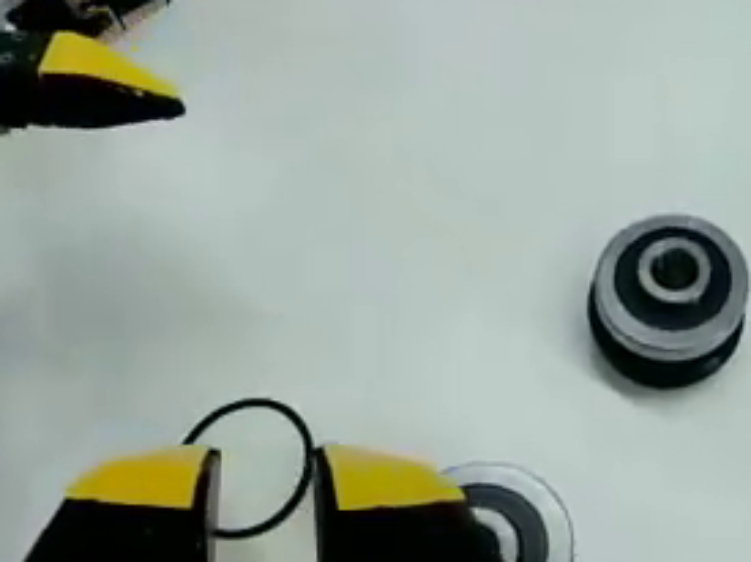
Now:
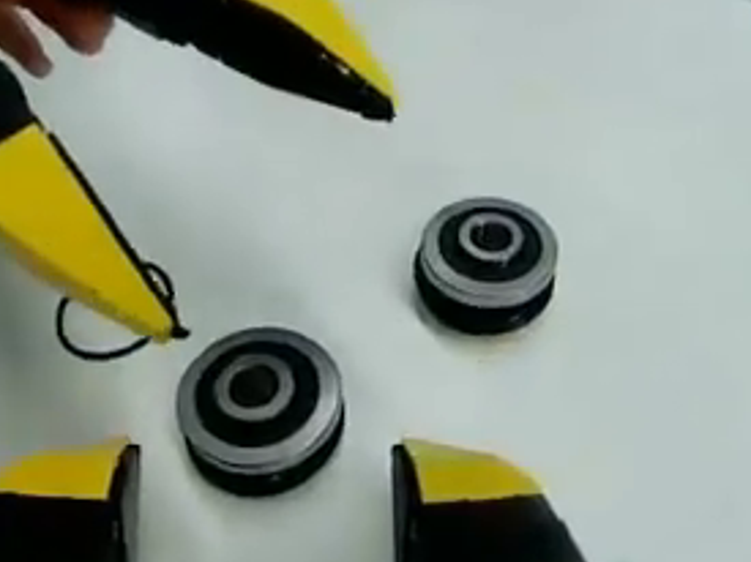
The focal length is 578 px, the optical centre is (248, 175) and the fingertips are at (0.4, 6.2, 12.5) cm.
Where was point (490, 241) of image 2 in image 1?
[673, 277]
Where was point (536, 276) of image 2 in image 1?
[728, 314]
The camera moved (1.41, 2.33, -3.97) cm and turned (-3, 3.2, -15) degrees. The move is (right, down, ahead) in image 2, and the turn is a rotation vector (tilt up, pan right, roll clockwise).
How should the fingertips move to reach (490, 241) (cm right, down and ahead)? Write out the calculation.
Same point in image 1: (673, 277)
Lens distortion: too large to triangulate
Depth ≈ 15.6 cm
Right of the camera ≈ 7.0 cm
Down from the camera ≈ 1.9 cm
Offset = (right, down, depth) − fingertips = (7.0, 1.9, 15.6) − (0.4, 6.2, 12.5) = (6.6, -4.3, 3.1) cm
If I closed now, would that point be between the fingertips? no
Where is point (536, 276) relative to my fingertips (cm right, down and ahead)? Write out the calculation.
Same point in image 1: (728, 314)
Lens distortion: too large to triangulate
Depth ≈ 14.2 cm
Right of the camera ≈ 7.8 cm
Down from the camera ≈ 2.8 cm
Offset = (right, down, depth) − fingertips = (7.8, 2.8, 14.2) − (0.4, 6.2, 12.5) = (7.4, -3.4, 1.7) cm
If I closed now, would that point be between the fingertips? no
